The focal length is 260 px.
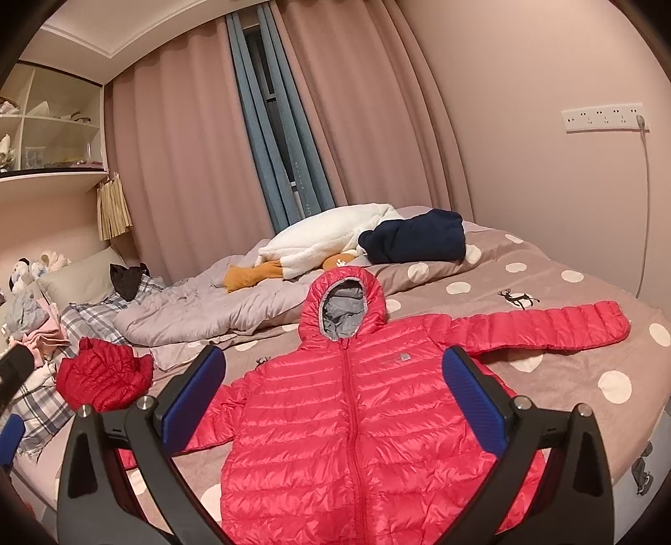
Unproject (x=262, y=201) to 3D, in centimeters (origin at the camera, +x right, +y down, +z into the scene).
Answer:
(-41.0, -41.2, 136.8)

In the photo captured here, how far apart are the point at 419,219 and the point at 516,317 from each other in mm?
444

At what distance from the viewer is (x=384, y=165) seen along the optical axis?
1.34 metres

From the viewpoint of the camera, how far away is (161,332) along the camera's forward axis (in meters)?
0.74

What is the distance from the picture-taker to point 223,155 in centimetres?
128.2

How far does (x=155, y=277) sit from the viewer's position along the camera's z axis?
141.6cm

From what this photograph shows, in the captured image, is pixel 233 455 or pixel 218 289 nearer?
pixel 233 455

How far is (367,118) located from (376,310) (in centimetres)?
119.6

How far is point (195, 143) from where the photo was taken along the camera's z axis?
4.059ft

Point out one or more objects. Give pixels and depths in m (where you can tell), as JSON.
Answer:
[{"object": "polka-dot bed cover", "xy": [557, 377]}, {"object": "hood", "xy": [342, 305], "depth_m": 0.613}]

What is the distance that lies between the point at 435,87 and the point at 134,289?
2.08m

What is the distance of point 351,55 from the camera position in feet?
3.69

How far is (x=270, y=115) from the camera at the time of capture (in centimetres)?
125.6

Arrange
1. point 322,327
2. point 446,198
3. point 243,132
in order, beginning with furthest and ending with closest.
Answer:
point 446,198 → point 243,132 → point 322,327

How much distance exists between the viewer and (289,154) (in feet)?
4.31

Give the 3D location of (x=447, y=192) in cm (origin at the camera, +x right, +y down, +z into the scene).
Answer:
(68.5, -50.8, 142.3)

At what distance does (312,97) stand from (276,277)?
3.534 feet

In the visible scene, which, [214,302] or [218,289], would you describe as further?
[218,289]
